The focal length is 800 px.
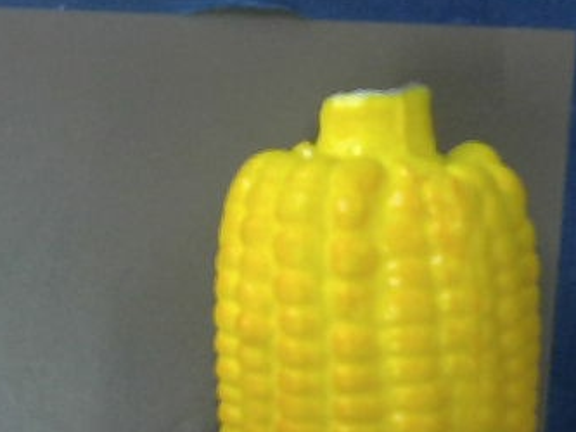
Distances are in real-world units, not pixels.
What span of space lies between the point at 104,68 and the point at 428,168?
2.63 inches

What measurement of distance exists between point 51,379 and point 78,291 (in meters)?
0.018

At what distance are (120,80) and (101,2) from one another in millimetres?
14

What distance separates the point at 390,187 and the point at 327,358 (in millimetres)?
24

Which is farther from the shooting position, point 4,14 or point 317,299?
point 4,14

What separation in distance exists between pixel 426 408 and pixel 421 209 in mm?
27

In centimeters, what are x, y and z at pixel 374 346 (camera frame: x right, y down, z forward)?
(1.1, 1.7, 10.5)

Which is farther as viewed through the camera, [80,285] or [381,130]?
[80,285]

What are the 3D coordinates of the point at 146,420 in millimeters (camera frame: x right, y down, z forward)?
(-27, 39, 153)

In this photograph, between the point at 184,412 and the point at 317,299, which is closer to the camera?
the point at 317,299

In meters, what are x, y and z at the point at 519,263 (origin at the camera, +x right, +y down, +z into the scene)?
(0.033, 0.007, 0.112)

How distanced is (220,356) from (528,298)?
46 millimetres

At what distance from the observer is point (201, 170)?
148 millimetres

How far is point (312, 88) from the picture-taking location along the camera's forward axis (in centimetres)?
14.6

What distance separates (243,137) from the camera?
147 mm

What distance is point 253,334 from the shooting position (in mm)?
112

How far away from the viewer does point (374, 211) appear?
0.106 m

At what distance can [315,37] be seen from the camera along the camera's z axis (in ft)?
0.476

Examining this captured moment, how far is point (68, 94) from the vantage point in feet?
0.485

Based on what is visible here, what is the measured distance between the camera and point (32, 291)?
15.2cm

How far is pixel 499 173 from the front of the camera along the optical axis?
0.116 m
